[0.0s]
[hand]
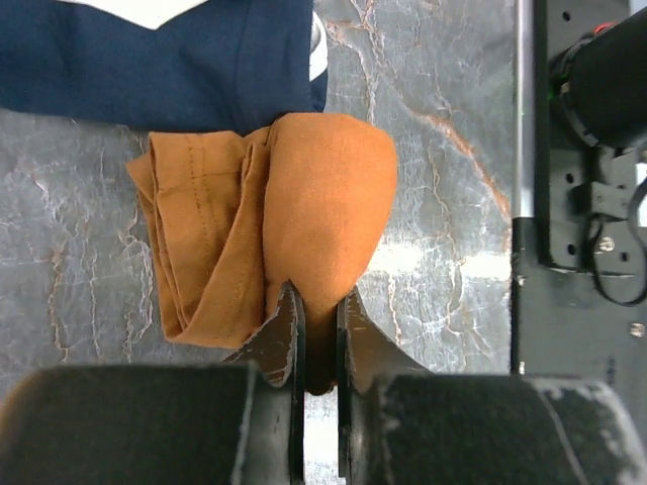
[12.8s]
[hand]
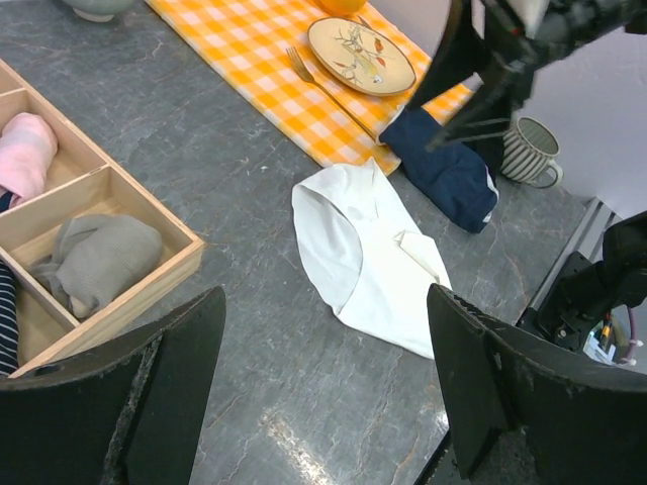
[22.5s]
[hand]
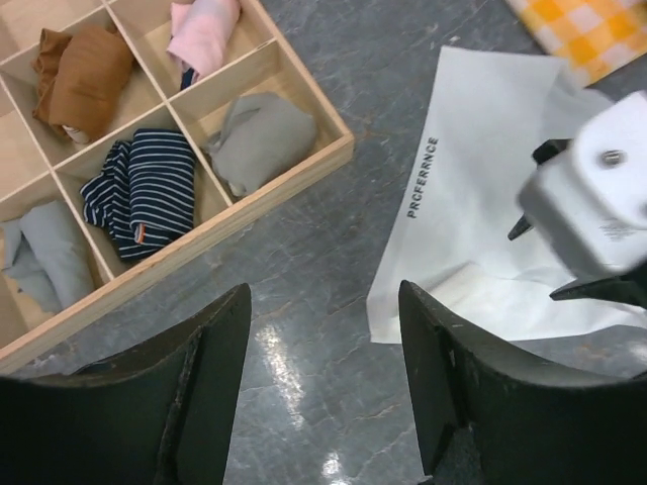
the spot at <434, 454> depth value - 0.10 m
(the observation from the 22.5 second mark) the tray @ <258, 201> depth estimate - 0.32 m
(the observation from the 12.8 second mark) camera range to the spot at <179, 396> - 0.10 m
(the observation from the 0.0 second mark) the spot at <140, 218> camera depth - 0.16 m
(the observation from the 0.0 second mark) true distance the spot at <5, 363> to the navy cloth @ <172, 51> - 0.13 m
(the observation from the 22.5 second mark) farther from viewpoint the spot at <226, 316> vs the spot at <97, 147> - the spot at <97, 147>
